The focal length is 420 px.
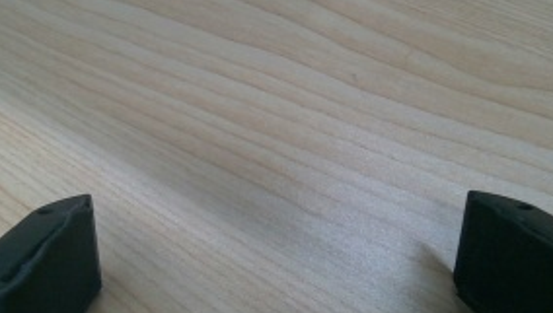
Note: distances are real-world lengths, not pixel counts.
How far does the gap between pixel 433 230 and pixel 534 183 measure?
0.110 feet

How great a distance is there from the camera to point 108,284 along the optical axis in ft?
0.319

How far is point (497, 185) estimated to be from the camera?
120 millimetres

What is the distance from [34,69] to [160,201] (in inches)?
2.54

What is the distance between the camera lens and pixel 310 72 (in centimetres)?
13.6

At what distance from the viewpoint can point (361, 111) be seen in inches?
5.10

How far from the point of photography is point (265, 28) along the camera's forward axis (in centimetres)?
14.5

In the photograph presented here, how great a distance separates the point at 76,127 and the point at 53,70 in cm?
2.5

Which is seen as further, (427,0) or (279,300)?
(427,0)

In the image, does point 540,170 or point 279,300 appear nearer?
point 279,300

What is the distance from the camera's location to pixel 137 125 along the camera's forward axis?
12.2cm

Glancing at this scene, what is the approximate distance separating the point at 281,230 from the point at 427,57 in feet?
0.255

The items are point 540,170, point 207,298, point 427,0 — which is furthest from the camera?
point 427,0

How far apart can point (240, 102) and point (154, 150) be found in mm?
30

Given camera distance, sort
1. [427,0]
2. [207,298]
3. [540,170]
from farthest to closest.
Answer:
[427,0]
[540,170]
[207,298]

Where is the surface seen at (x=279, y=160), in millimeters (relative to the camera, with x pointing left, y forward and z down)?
(-1, 119, 1)

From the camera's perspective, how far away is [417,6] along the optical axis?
6.12 inches

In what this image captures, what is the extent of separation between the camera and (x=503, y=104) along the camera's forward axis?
13.5 centimetres

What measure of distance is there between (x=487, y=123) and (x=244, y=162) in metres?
0.073

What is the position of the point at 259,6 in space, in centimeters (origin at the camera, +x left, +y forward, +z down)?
(0.6, 15.0, -5.2)

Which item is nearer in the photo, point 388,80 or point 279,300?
point 279,300

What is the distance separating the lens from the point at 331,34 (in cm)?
14.6

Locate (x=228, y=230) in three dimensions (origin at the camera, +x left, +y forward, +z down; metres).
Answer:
(0.012, 0.107, 0.019)
